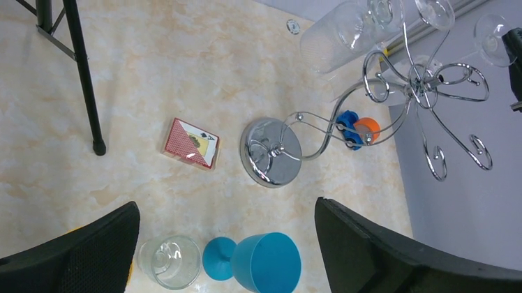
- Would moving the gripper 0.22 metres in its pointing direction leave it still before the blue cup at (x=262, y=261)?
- Nope.
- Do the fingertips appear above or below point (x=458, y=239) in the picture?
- Above.
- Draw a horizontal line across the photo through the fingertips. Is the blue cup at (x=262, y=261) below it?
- Yep.
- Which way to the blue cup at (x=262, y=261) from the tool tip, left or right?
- Right.
